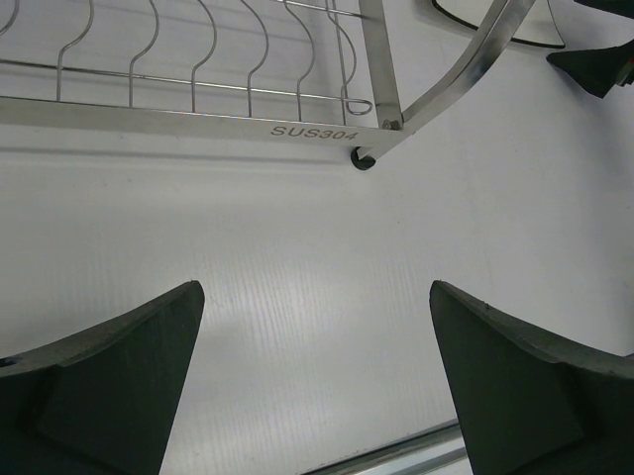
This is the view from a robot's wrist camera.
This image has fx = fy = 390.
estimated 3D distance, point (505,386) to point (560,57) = 22in
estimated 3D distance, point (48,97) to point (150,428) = 10in
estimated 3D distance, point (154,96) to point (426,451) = 14in
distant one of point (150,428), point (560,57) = point (560,57)
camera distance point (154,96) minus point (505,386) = 8in
